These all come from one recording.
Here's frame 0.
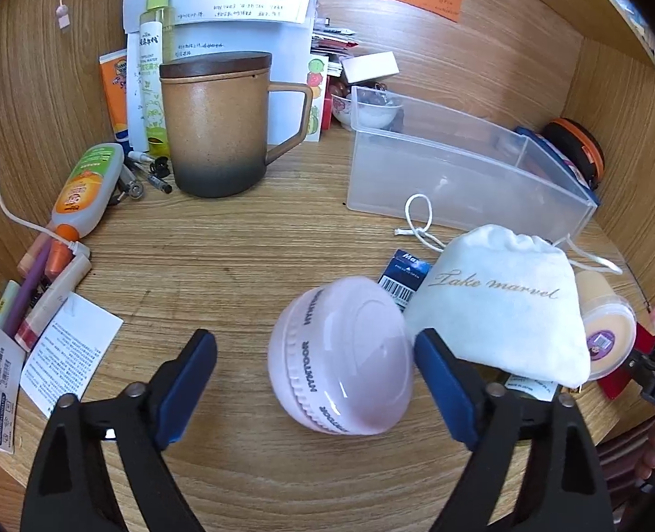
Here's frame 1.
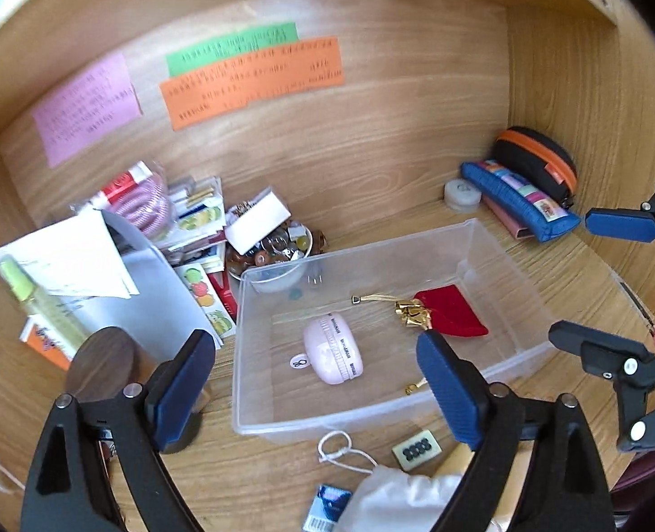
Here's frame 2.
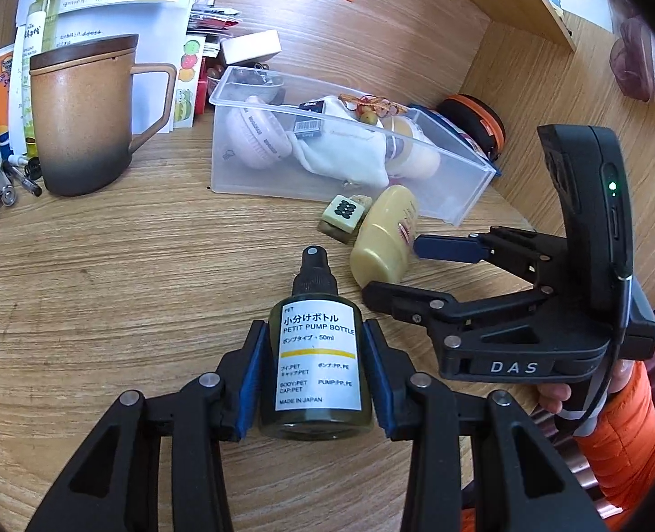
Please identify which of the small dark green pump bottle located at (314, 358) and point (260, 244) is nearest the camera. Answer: small dark green pump bottle located at (314, 358)
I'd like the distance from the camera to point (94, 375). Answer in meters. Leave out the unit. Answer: 0.084
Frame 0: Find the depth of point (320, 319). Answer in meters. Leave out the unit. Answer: 0.092
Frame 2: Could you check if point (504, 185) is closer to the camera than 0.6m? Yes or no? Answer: yes
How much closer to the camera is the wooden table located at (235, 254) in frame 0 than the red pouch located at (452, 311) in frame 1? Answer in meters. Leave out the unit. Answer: 0.089
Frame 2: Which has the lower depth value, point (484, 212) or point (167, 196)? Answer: point (167, 196)
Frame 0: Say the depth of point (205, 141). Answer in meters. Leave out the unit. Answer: 0.171
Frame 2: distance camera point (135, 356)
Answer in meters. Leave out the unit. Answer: 0.099
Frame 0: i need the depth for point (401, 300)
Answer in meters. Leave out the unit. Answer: 0.160
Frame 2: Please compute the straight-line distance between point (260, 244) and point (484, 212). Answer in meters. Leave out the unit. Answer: 0.330
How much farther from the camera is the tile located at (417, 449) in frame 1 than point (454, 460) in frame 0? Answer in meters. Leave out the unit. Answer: 0.073
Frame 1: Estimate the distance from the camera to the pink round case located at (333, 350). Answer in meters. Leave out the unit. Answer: 0.209
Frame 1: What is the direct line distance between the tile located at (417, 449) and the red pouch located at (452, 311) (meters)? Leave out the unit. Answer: 0.145
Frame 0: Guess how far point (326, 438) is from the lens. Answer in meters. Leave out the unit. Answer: 0.110
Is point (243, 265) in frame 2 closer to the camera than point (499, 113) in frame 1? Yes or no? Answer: yes
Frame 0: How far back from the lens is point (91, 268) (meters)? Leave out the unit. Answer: 0.149
